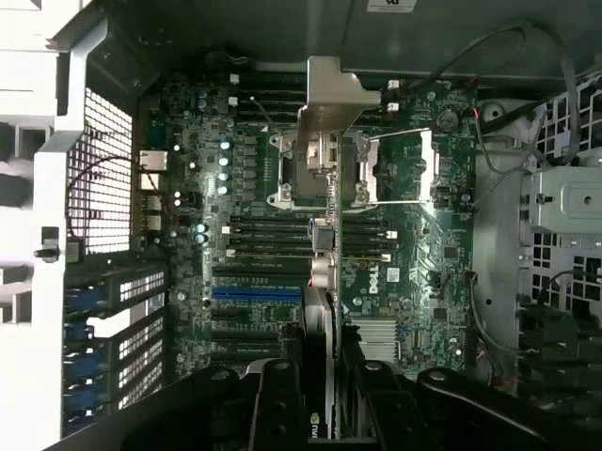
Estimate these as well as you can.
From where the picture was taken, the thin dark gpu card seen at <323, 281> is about 0.158 m away.
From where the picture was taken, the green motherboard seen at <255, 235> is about 0.345 m away.
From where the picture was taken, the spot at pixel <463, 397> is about 0.091 m away.
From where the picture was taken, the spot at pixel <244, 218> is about 0.343 m away.
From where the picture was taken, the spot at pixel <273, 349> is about 0.347 m away.
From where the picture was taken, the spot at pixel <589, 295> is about 0.290 m away.
